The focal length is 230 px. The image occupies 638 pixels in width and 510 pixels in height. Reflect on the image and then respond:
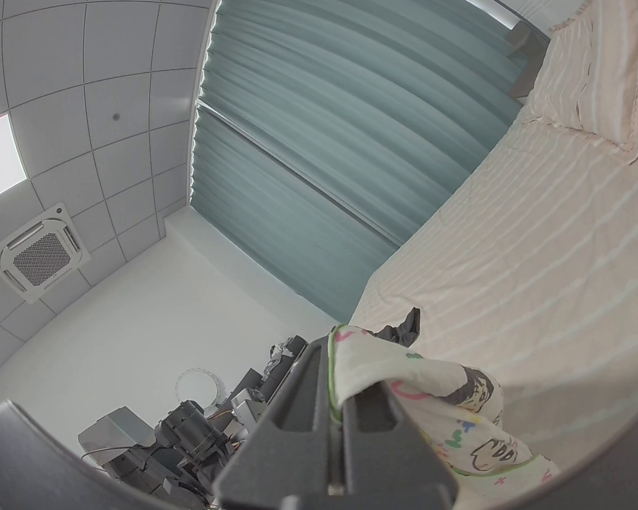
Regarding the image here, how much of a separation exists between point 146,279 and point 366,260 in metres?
2.819

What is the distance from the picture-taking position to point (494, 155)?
0.885 m

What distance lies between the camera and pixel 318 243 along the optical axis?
95.10 inches

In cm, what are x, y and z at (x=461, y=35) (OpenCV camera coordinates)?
(85.0, -126.9, 85.8)

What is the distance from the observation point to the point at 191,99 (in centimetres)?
195.6

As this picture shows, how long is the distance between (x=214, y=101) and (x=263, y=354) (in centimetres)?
295.2

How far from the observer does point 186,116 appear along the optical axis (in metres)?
2.063

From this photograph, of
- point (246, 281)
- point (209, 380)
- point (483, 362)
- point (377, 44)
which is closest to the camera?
point (483, 362)

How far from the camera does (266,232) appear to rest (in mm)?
2703

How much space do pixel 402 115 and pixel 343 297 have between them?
205.8 centimetres

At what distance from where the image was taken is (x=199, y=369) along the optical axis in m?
2.458

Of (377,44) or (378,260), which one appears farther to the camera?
(378,260)

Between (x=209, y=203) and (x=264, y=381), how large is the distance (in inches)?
89.76

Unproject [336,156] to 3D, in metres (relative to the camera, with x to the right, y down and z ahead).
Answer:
(0.136, -0.771, 1.727)

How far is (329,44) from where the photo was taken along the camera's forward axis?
1.210 metres

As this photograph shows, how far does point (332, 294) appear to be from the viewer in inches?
111.44

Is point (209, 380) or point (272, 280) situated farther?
point (272, 280)

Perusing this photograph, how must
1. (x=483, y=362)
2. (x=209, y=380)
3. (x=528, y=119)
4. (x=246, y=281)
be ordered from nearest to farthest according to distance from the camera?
(x=483, y=362)
(x=528, y=119)
(x=209, y=380)
(x=246, y=281)

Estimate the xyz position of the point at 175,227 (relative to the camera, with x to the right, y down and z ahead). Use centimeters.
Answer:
(-199.6, -33.4, 293.6)

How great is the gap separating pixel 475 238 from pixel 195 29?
262.3 cm

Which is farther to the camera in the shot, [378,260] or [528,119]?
[378,260]

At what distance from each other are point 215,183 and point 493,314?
2.920 meters

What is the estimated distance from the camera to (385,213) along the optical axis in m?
1.834
